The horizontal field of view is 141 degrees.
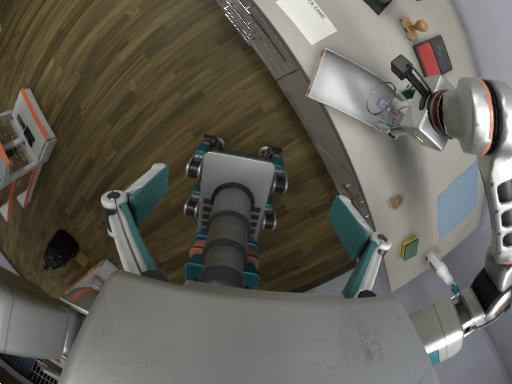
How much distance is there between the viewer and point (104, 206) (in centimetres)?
9.6

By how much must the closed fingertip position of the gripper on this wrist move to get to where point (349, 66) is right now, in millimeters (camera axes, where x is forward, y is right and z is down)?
(199, 211, -280)

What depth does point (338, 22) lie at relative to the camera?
0.325 metres

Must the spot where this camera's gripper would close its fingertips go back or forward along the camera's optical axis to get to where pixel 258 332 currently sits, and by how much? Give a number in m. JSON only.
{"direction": "back", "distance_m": 0.132}

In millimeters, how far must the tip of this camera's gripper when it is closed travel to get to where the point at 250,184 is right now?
717

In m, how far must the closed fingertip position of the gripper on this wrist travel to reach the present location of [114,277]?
0.136

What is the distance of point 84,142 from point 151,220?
915 mm

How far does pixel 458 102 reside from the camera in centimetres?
12.9

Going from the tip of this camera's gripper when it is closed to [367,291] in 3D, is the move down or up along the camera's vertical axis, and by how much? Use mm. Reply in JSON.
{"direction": "down", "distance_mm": 36}

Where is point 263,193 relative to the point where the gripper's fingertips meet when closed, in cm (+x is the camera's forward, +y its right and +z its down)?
(73.7, 3.6, 0.6)

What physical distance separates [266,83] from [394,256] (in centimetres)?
117.2

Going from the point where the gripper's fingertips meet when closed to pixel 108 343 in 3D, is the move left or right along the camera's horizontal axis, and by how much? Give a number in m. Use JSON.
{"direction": "left", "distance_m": 0.029}

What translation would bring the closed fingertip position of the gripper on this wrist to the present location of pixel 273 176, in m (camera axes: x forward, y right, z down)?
(0.705, 0.077, -0.066)

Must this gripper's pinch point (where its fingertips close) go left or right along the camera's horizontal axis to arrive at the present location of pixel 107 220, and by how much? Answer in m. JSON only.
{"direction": "left", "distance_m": 0.085}

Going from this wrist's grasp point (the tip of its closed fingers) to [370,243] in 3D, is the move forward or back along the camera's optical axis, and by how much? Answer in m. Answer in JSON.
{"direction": "back", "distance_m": 0.054}

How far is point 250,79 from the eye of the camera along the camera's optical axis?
1.170 m

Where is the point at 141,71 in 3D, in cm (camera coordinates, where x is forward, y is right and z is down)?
(109.4, -77.8, -81.9)

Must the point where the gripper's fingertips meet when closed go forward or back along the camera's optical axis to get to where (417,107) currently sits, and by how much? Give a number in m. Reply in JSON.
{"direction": "forward", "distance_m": 0.043}

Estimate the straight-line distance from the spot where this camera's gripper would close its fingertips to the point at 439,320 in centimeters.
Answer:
40.6

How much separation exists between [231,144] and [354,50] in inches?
42.54
